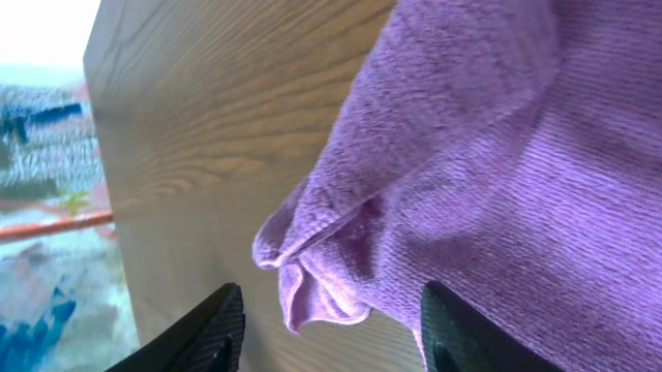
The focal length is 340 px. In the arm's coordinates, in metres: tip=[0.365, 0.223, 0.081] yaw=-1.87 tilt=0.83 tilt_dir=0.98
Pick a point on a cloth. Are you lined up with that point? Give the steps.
Cloth: at (479, 189)
Spot straight below the gripper: (457, 238)
Gap right in the image ≈ 0.006 m
Gap up in the image ≈ 0.022 m
Image right, in the arm's axes = (cos(yaw), sin(yaw)) = (cos(-1.87), sin(-1.87)) = (-0.295, -0.956)
Image up, in the arm's axes = (-sin(yaw), cos(yaw)) = (0.956, -0.295)
Move = gap right × image right + gap up × image up = 0.006 × (-0.295, -0.956) + 0.022 × (0.956, -0.295) = (0.019, -0.012) m
New position = tip + move = (0.365, 0.223) + (0.019, -0.012) = (0.384, 0.211) m
Distance to move = √(0.019² + (-0.012)²) = 0.022 m
Lined up (within 0.02 m)? 0.022 ≥ 0.02, so no
